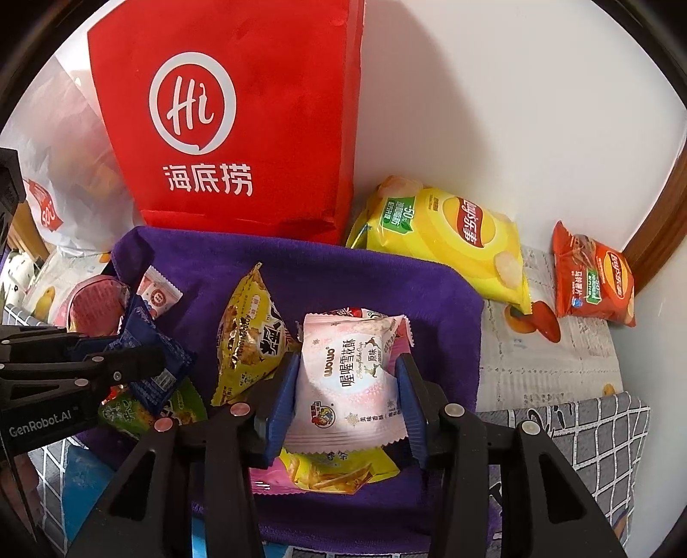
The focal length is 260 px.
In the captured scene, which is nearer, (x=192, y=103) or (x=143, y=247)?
(x=192, y=103)

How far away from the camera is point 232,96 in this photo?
11.9 cm

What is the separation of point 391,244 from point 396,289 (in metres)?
0.038

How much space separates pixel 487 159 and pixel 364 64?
161mm

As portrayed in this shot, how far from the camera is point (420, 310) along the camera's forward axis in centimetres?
20.0

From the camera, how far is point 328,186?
169 millimetres

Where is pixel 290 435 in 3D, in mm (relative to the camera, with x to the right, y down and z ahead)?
(-24, 59, 95)

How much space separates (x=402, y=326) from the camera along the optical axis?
13.3 centimetres

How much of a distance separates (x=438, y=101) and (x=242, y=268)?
9.61 inches

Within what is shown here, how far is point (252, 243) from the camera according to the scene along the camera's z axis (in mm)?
211

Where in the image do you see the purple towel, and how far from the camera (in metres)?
[343,274], 0.216 metres

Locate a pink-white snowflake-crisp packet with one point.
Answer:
[350, 378]

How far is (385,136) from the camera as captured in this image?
0.772ft

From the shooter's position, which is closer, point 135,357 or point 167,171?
point 135,357

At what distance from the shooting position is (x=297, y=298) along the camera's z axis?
0.212 m

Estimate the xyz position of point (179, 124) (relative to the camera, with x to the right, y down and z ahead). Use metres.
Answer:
(-0.125, -0.123, 0.135)

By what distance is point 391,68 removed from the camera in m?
0.176

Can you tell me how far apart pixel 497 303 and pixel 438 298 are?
0.297 ft

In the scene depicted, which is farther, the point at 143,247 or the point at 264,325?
the point at 143,247
